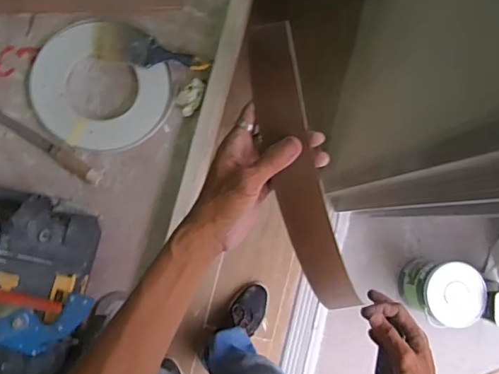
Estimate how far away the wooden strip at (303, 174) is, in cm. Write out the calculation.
Edge pixels: (261, 25), (333, 309)
Actual size ≈ 28.3 cm
Size in pixels = √((333 - 261)² + (309 - 25)²) = 293 px
Focal length ≈ 470 px
Depth = focal length · actual size / size in pixels = 470 · 28.3 / 293 = 45.4 cm
